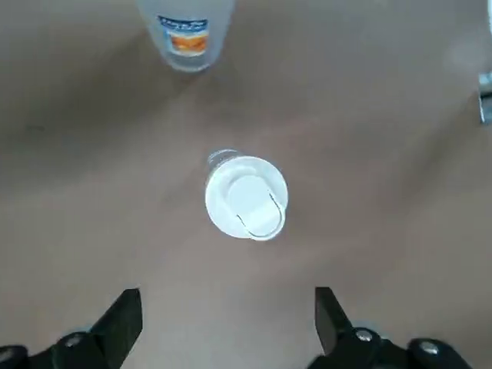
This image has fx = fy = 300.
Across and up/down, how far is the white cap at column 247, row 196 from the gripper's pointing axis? right by 0.01 m, up by 0.04 m
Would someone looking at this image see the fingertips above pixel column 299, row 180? no
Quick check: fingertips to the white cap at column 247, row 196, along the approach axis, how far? 0.03 m
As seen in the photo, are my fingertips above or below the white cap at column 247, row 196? below
